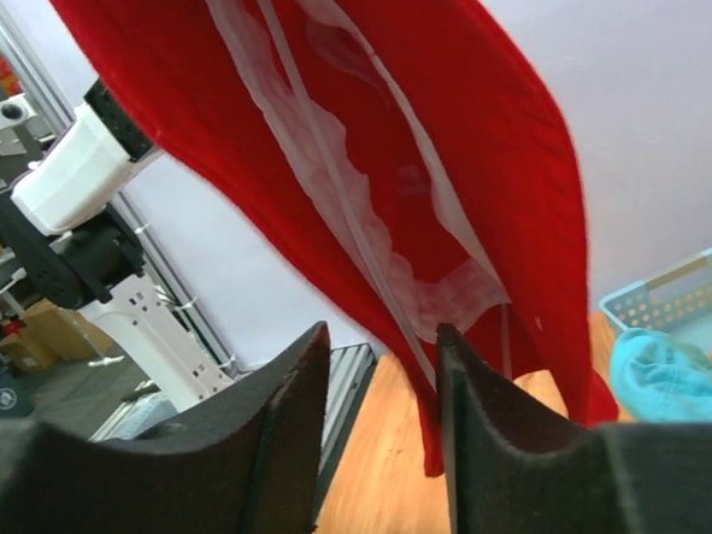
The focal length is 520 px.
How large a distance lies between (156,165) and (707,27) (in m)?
0.799

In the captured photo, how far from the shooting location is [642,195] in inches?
25.65

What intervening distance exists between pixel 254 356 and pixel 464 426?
0.989 metres

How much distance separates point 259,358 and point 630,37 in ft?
2.671

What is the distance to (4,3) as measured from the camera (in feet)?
2.668

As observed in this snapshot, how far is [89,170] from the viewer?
457 mm

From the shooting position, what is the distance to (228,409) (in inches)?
3.39

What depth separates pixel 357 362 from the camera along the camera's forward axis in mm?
881

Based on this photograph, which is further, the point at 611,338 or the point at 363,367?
the point at 363,367

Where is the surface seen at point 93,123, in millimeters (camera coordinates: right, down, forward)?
(-201, -111, 418)

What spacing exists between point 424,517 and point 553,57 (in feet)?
1.818

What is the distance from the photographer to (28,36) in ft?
2.719

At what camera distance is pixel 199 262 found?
0.952m

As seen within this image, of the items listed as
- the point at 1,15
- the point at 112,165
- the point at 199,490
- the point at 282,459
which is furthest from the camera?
the point at 1,15

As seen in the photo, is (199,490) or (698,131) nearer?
(199,490)

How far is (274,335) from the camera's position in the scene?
3.239ft

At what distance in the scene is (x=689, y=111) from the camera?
58.7 cm

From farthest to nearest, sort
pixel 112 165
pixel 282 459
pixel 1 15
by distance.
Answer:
pixel 1 15, pixel 112 165, pixel 282 459

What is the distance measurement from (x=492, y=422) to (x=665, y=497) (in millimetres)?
47

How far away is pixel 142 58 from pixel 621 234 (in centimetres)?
70.4

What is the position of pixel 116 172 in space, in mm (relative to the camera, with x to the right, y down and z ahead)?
(-197, -78, 448)

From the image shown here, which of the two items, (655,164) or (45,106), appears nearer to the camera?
(655,164)

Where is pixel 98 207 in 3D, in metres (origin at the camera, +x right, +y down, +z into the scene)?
(-0.238, -0.055, 0.504)
